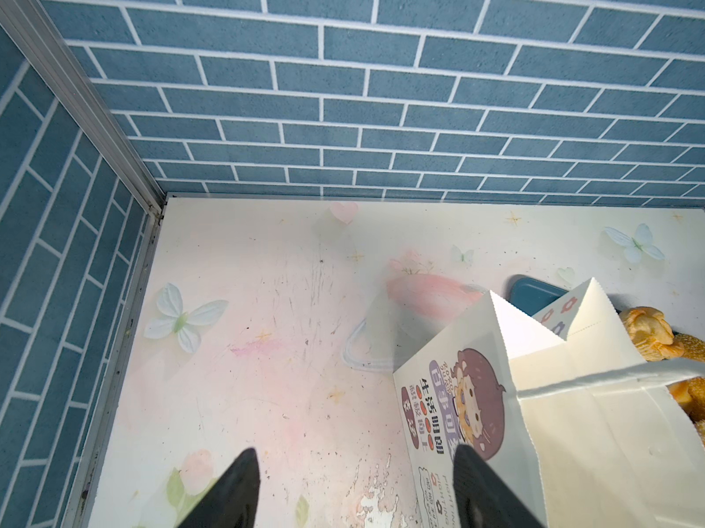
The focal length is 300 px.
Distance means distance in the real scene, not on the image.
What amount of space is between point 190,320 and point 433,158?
461 mm

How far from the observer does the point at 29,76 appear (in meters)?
0.35

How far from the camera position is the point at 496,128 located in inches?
19.19

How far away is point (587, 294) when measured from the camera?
0.648 ft

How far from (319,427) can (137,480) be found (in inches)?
8.80

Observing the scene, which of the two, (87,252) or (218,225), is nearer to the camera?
(87,252)

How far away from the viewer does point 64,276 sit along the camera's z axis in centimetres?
38.0

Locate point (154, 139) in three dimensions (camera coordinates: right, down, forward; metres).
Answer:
(-0.300, -0.175, 0.471)

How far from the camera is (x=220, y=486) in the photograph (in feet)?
0.26

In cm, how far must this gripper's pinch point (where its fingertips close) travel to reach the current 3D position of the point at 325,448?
32.7

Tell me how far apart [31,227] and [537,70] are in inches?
25.55

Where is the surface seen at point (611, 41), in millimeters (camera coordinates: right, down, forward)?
(327, -261, 396)

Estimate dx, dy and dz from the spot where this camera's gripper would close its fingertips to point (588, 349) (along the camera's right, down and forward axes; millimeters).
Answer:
(154, -6, 99)

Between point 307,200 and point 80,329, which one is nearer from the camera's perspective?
point 80,329

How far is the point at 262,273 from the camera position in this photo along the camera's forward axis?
0.48 metres

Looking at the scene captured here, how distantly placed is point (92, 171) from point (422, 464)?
57.7 centimetres

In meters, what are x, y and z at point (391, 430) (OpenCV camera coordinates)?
(0.053, 0.211, 0.387)

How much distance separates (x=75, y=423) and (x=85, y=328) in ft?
0.38

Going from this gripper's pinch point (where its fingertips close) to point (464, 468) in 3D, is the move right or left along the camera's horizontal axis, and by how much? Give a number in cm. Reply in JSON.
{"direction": "right", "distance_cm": 3.1}

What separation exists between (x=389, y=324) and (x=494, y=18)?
1.259 ft

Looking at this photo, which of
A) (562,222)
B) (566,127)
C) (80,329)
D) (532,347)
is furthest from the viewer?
(562,222)

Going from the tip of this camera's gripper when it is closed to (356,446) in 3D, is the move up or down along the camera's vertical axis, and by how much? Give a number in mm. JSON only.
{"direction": "down", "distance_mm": 166}

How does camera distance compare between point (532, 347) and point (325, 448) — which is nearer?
point (532, 347)

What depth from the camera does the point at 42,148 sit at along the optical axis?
1.200 feet

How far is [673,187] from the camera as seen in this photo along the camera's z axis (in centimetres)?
62.4

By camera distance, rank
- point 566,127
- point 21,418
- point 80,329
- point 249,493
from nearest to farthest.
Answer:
point 249,493 → point 21,418 → point 80,329 → point 566,127

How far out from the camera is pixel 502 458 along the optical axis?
0.17m
